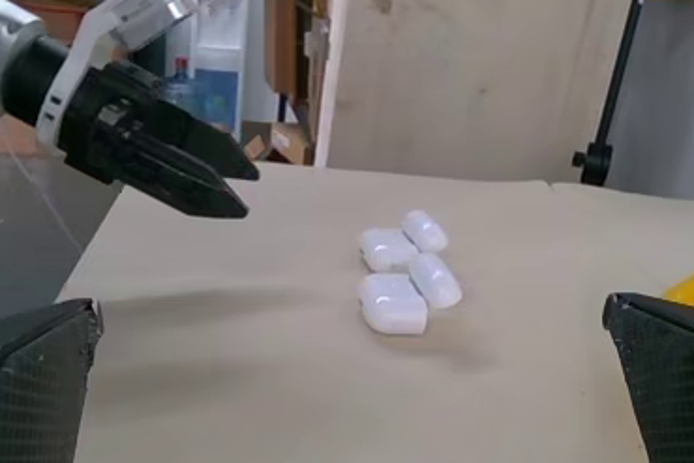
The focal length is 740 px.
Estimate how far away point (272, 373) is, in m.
0.362
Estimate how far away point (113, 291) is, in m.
0.426
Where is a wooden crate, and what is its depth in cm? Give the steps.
Location: (484, 40)
Endpoints: (330, 23), (614, 64)
Size in the image = sqrt((614 - 330)^2 + (64 - 23)^2) = 287 px
Real size: about 39.3 cm
Depth = focal length * real size / size in the image = 740 * 39.3 / 287 = 101.3 cm
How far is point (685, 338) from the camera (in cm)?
8.4
